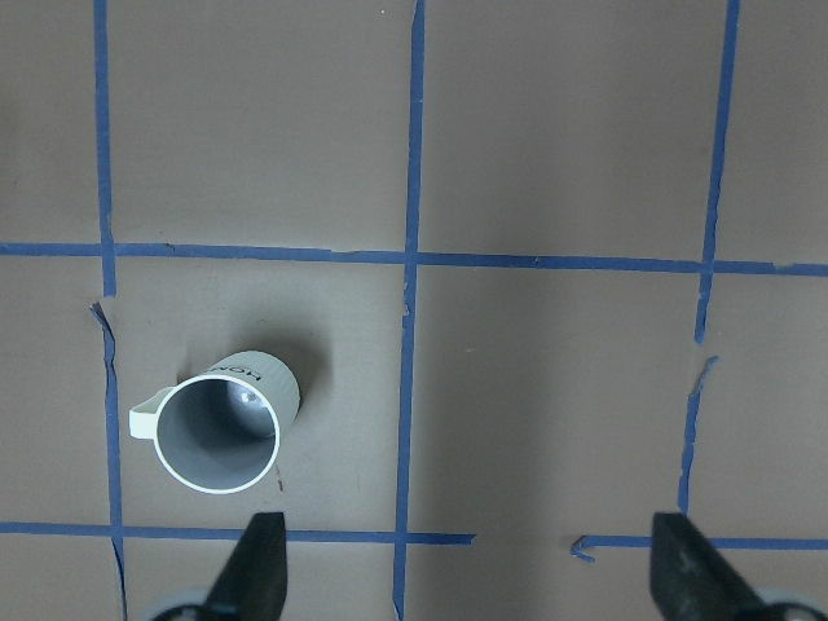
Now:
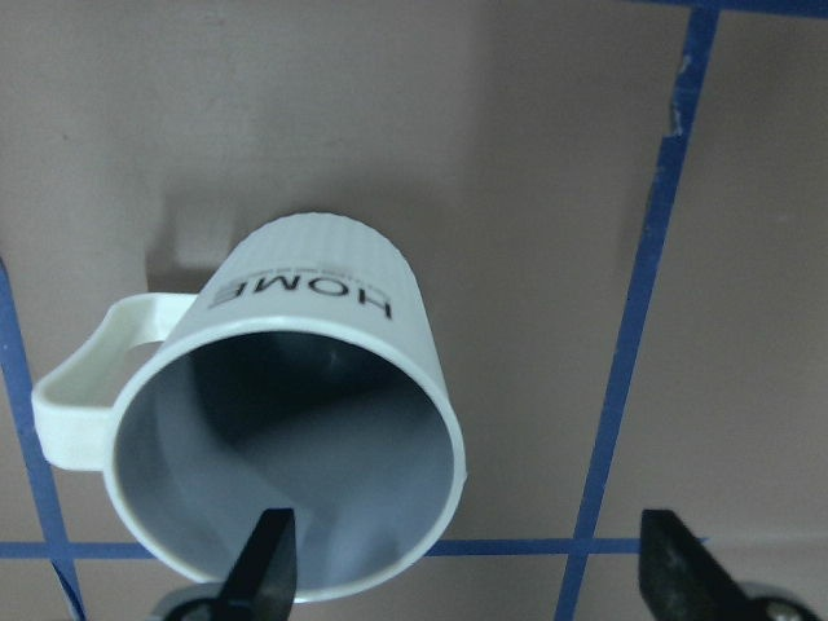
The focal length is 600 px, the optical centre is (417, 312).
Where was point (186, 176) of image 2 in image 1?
[197, 336]
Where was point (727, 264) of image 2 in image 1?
[445, 372]
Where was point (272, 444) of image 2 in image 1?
[223, 453]
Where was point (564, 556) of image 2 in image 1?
[392, 545]
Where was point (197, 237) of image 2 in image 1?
[199, 362]
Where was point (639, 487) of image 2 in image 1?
[427, 498]
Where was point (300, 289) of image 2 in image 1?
[226, 371]
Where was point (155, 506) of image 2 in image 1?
[169, 453]
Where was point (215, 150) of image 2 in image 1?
[209, 325]
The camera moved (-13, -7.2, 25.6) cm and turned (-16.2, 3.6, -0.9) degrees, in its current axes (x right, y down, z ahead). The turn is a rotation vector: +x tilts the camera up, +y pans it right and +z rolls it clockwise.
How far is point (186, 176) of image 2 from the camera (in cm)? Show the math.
Same point in image 1: (197, 336)
Lens distortion: small
With the camera's turn undone = (197, 336) rotated by (16.2, -3.6, 0.9) degrees = (146, 158)
Disparity in x = 146 − 186 = -40 px
Pixels from centre = 146 − 417 = -271 px
Depth = (focal length × move right − pixels from centre × move ahead) ÷ disparity = (600 × (-13) − (-271) × 25.6) ÷ (-40) = (-7800 − (-6937.6)) ÷ (-40) = -862.4 ÷ (-40) = 21.6 cm
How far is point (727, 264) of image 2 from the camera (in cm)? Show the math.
Same point in image 1: (445, 372)
Lens distortion: small
With the camera's turn undone = (445, 372) rotated by (16.2, -3.6, 0.9) degrees = (408, 201)
Disparity in x = 408 − 727 = -319 px
Pixels from centre = 408 − 417 = -9 px
Depth = (focal length × move right − pixels from centre × move ahead) ÷ disparity = (600 × (-13) − (-9) × 25.6) ÷ (-319) = (-7800 − (-230.4)) ÷ (-319) = -7569.6 ÷ (-319) = 23.7 cm
